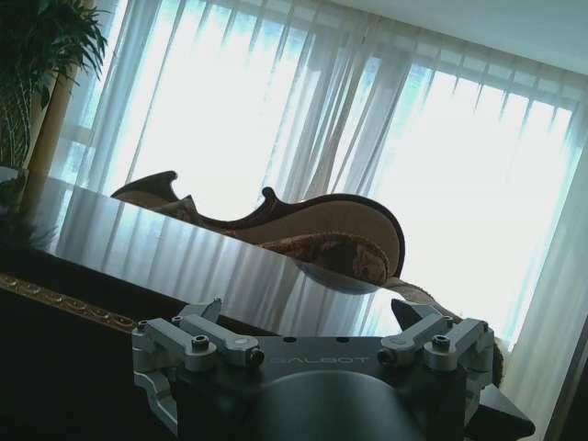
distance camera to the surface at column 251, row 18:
8.4 ft
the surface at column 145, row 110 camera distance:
8.6 ft
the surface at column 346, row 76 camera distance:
8.3 ft
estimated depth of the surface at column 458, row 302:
8.3 ft
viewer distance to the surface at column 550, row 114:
8.2 ft
